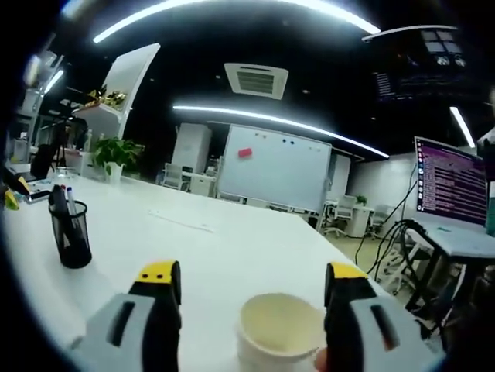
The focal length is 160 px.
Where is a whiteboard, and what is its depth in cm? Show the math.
Location: (272, 167)
Opposite edges: (221, 159), (327, 181)
Span in the image = sqrt((327 - 221)**2 + (181 - 159)**2) = 108 px
Physical span ~ 91.6 cm
Distance from the camera = focal length * physical span / span in the image = 160 * 91.6 / 108 = 135.7 cm
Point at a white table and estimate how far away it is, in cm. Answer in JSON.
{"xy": [232, 248], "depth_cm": 41.7}
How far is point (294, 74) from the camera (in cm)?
213.3
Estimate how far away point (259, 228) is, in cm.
65.8
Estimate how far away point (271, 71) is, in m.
1.928
